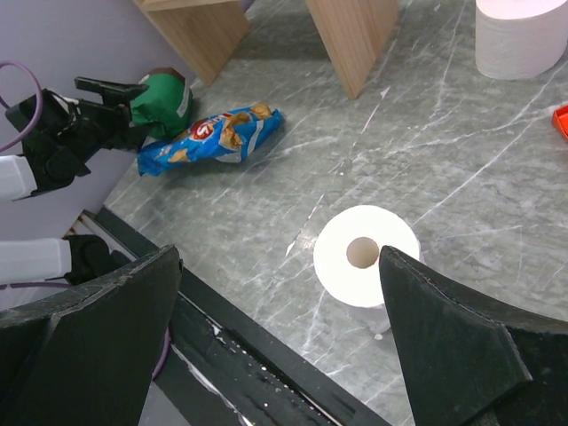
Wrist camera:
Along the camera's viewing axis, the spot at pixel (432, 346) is 9 centimetres out.
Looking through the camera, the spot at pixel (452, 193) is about 45 centimetres away.
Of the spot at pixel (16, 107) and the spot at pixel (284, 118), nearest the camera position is the spot at pixel (16, 107).
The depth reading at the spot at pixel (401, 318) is 12 centimetres.
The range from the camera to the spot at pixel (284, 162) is 60 centimetres.
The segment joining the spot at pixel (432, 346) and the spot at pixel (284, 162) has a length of 53 centimetres.
